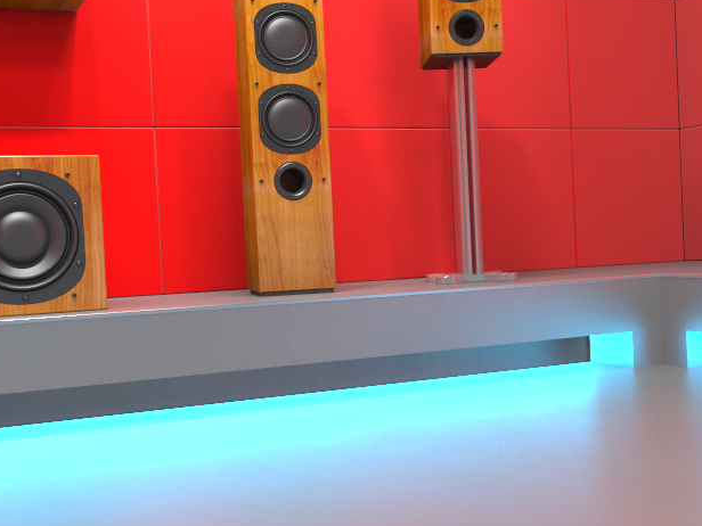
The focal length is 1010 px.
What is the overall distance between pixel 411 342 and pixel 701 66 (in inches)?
74.9

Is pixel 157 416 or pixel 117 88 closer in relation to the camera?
pixel 157 416

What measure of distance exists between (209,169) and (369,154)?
54 centimetres

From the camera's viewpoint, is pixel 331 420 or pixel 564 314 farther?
pixel 564 314

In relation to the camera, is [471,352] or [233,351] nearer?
[233,351]

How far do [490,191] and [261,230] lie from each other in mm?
1135

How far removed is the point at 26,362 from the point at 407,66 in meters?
1.74

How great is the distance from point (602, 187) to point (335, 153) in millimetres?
1057

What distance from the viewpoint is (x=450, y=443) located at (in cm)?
186

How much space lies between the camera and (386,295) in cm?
245

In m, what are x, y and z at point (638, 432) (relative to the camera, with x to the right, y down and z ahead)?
(0.54, 0.32, 1.88)

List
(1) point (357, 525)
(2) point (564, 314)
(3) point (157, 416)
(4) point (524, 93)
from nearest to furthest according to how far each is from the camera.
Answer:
(1) point (357, 525)
(3) point (157, 416)
(2) point (564, 314)
(4) point (524, 93)

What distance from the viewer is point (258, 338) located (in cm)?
232

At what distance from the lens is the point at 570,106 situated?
3.62 meters

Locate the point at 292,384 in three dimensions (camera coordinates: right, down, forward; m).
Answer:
(-0.15, 0.31, 2.57)

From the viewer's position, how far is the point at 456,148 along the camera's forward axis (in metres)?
2.90

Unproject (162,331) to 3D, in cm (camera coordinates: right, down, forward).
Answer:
(-42, 15, 224)

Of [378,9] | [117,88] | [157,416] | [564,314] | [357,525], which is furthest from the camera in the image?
[378,9]

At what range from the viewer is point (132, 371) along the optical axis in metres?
2.21

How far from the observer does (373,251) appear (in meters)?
3.31

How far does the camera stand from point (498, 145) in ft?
11.5

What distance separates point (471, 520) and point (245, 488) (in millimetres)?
408

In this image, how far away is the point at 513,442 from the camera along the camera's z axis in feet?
6.04
